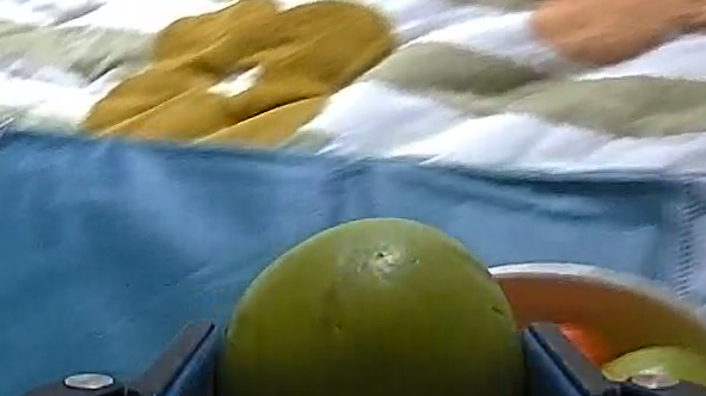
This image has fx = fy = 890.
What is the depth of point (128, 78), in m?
0.897
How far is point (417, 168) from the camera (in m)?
0.439
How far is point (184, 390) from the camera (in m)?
0.116
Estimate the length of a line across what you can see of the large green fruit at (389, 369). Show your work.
Actual span ≈ 4.5 cm
Edges: (221, 364), (524, 374)
Span in the image = sqrt((524 - 221)^2 + (374 - 364)^2) = 303 px
